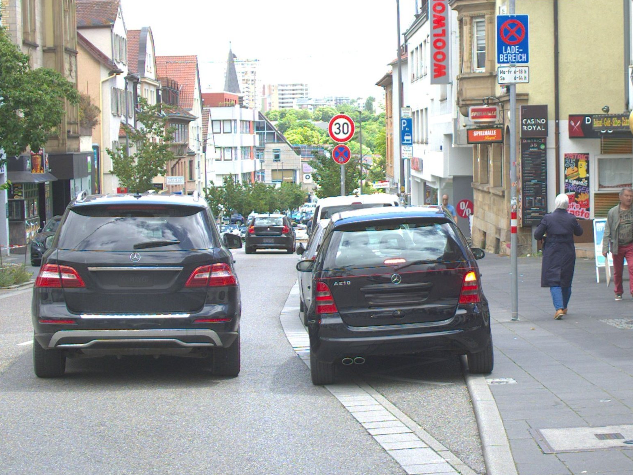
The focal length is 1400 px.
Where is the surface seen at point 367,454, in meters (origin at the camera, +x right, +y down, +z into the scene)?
(0.34, 1.43, 9.34)

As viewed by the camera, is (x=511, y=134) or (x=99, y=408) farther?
(x=511, y=134)

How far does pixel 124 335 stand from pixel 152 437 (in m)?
2.44

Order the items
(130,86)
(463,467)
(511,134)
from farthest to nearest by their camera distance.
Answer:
(130,86) → (511,134) → (463,467)

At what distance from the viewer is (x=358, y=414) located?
11.0 metres

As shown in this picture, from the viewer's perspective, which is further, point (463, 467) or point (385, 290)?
point (385, 290)

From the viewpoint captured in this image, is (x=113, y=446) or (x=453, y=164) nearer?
(x=113, y=446)

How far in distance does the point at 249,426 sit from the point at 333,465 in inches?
72.9

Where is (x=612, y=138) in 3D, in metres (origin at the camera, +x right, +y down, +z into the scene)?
(7.31, -2.43, 34.62)

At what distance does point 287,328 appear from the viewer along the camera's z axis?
743 inches

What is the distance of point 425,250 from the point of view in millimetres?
13518

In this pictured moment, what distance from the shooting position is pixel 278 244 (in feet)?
162

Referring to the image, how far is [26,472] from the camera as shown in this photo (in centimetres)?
832

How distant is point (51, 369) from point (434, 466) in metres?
4.92

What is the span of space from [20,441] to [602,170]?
27737 millimetres

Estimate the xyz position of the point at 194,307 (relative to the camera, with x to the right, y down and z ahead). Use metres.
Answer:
(-1.07, 0.61, 12.36)

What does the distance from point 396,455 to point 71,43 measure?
48.2 meters

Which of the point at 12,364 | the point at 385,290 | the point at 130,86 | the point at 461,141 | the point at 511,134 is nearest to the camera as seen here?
the point at 385,290

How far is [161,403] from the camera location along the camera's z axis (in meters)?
11.5

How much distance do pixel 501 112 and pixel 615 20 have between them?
388cm

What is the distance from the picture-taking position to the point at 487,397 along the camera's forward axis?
11.4 m

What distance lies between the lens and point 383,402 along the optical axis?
38.4 feet

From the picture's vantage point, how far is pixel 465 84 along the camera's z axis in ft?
155
